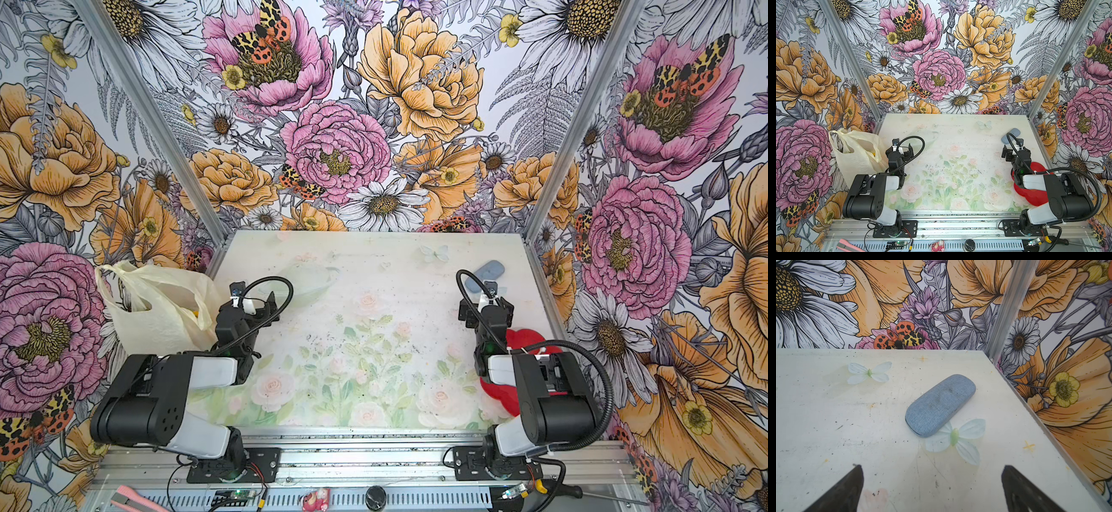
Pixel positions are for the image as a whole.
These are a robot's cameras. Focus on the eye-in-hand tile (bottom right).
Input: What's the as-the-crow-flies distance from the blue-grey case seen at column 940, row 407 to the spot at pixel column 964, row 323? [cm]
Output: about 30.9 cm
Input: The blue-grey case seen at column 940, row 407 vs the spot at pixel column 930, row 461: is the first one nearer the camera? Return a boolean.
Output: false
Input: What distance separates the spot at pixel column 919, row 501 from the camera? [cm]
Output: about 16.1 cm
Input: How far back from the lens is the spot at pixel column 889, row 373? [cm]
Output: about 33.5 cm
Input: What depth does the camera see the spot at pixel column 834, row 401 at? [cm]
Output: about 24.9 cm
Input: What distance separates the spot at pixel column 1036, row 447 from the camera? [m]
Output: about 0.241 m
